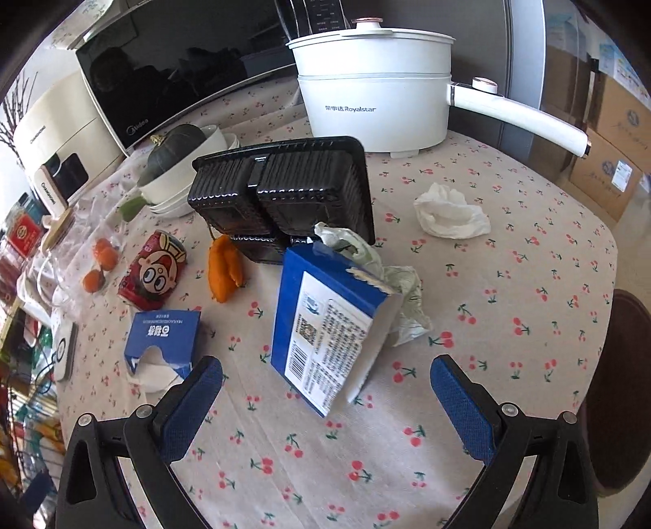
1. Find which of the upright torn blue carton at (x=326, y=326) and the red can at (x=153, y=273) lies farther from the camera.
Looks like the red can.
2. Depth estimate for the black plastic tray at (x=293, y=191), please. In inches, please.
I'd say 4.5 inches.
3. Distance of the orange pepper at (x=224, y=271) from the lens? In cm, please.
About 20.6 centimetres.
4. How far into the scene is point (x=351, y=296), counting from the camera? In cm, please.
Close to 10.0 centimetres.
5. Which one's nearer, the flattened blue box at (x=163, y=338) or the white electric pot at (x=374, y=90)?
Should be the flattened blue box.
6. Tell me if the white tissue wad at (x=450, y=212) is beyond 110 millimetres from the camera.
Yes.
